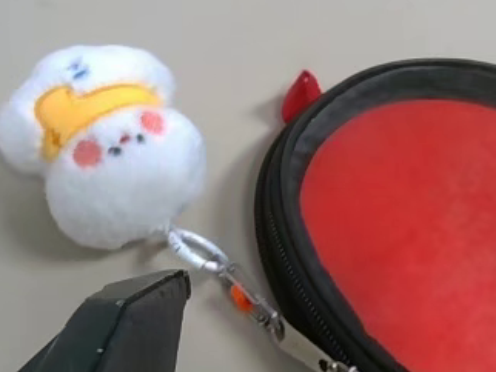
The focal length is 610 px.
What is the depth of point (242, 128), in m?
0.23
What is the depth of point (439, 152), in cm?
23.5
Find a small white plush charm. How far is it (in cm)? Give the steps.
Location: (91, 122)
Edge pixels: (43, 58), (171, 222)
Size in pixels = √((171 − 43)² + (222 − 58)²) = 208 px
Real size ≈ 6.2 cm
Distance from the camera = focal length × real size ÷ size in pixels = 610 × 6.2 ÷ 208 = 18.2 cm
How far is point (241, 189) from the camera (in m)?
0.21
